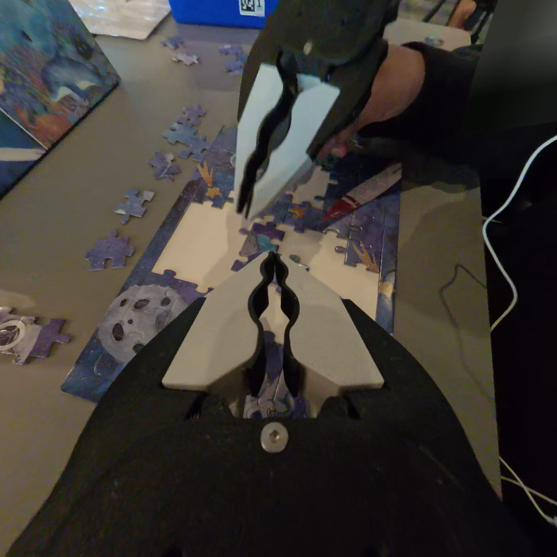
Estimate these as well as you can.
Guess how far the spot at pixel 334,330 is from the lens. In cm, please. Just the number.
8.2
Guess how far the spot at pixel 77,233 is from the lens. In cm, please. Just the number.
20.9
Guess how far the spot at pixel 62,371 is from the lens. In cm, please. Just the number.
16.0
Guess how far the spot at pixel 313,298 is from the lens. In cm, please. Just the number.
9.7
